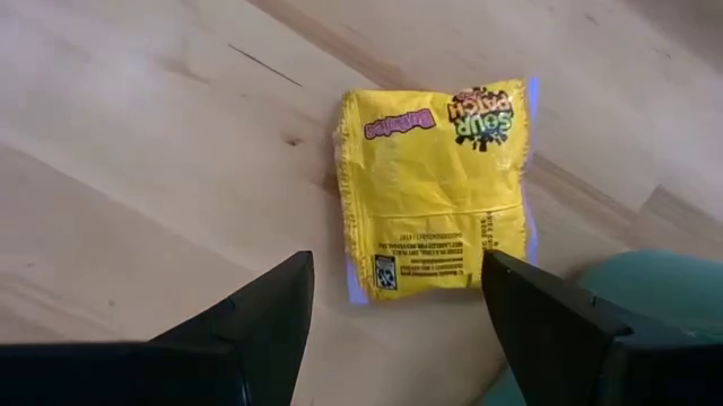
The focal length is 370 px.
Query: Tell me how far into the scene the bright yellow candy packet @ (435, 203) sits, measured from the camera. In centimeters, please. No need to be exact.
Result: 13 cm
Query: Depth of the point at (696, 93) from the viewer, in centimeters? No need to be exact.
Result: 14 cm
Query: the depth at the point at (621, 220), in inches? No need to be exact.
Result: 6 in
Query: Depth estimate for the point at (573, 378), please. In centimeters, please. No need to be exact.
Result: 7 cm
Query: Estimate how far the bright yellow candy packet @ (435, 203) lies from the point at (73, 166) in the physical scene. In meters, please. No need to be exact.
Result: 0.13 m
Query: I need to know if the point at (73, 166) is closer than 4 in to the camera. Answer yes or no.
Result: No
